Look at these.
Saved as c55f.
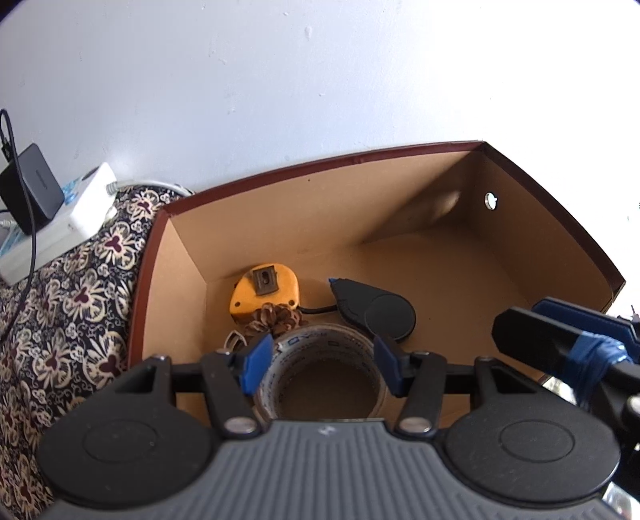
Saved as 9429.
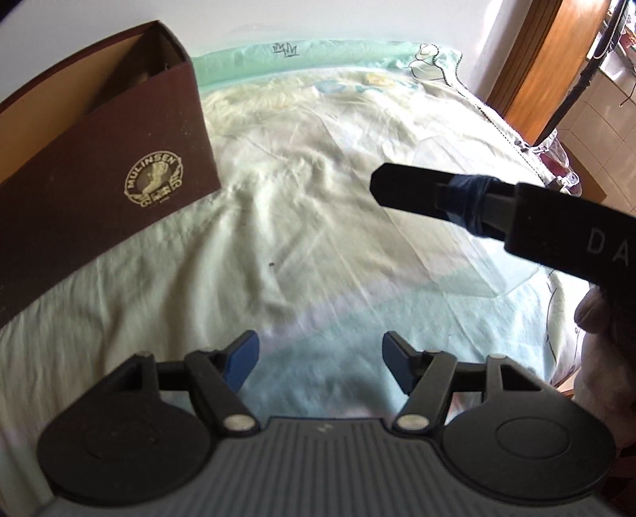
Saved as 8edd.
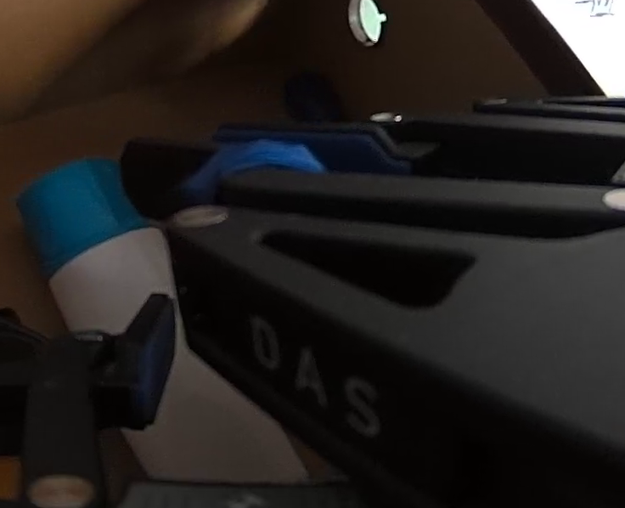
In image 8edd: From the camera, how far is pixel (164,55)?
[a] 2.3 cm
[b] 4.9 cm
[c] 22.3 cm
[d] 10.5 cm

c

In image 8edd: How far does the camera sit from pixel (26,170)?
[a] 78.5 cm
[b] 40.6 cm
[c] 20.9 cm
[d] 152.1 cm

c

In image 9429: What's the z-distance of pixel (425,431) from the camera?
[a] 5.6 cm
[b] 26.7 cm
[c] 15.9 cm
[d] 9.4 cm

a

